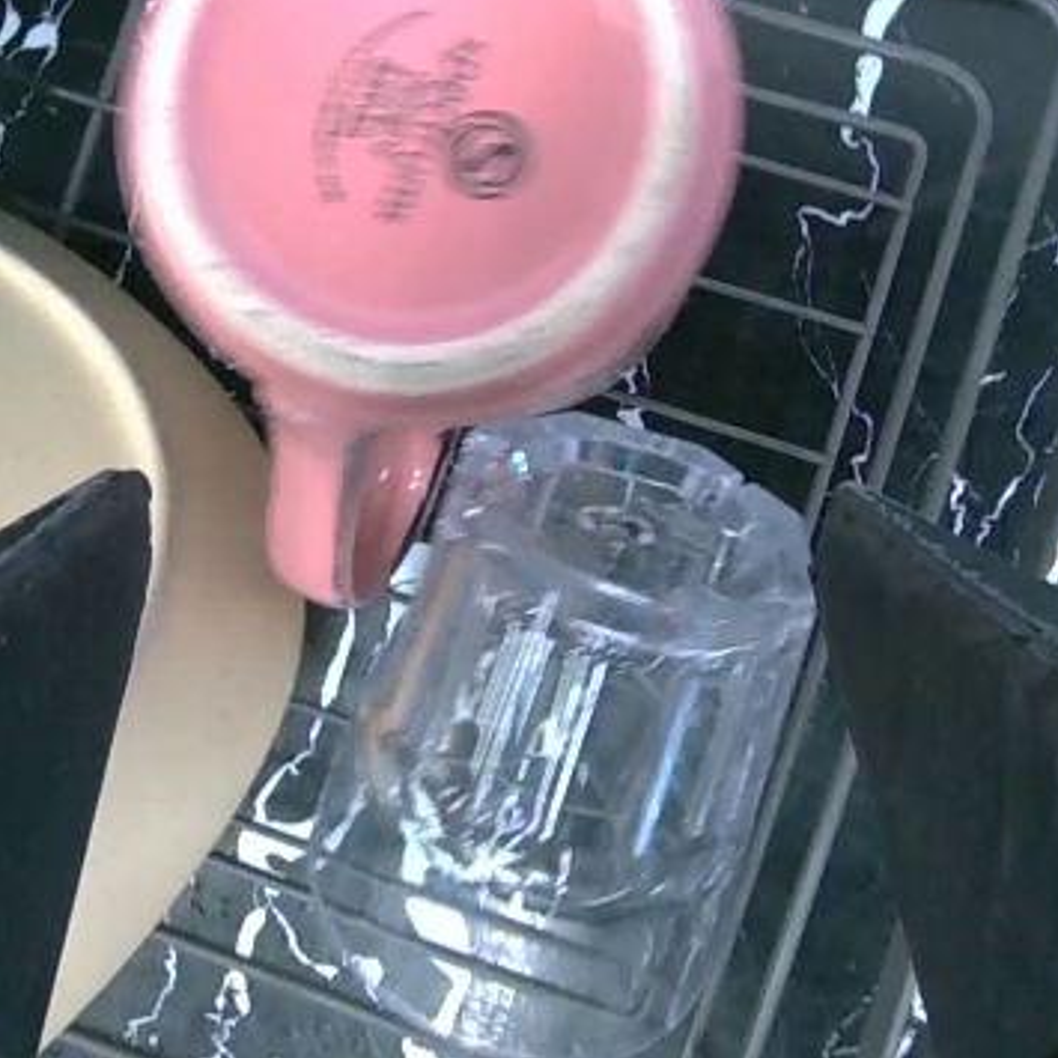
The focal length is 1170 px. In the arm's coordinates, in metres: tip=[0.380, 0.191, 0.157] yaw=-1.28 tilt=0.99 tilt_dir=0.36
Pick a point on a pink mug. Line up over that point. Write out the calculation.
Pink mug: pixel (436, 108)
Where the gripper would land: (503, 507)
Offset right in the image ≈ -0.004 m
Offset up in the image ≈ 0.053 m
Image right, in the arm's axes = (cos(yaw), sin(yaw)) = (cos(-1.28), sin(-1.28)) = (0.287, -0.958)
Image up, in the arm's axes = (-sin(yaw), cos(yaw)) = (0.958, 0.287)
Move = offset right × image right + offset up × image up = -0.004 × (0.287, -0.958) + 0.053 × (0.958, 0.287) = (0.050, 0.019) m
Goal = tip + move = (0.380, 0.191) + (0.050, 0.019) = (0.430, 0.210) m
Distance to move = √(0.050² + 0.019²) = 0.053 m
Lined up already (within 0.02 m)? 0.053 ≥ 0.02, so no
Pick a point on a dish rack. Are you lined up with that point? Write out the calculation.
Dish rack: pixel (907, 213)
Where the gripper would land: (503, 507)
Offset right in the image ≈ 0.086 m
Offset up in the image ≈ 0.064 m
Image right, in the arm's axes = (cos(yaw), sin(yaw)) = (cos(-1.28), sin(-1.28)) = (0.287, -0.958)
Image up, in the arm's axes = (-sin(yaw), cos(yaw)) = (0.958, 0.287)
Move = offset right × image right + offset up × image up = 0.086 × (0.287, -0.958) + 0.064 × (0.958, 0.287) = (0.086, -0.064) m
Goal = tip + move = (0.380, 0.191) + (0.086, -0.064) = (0.466, 0.127) m
Distance to move = √(0.086² + (-0.064)²) = 0.107 m
Lined up (within 0.02 m)? 0.107 ≥ 0.02, so no
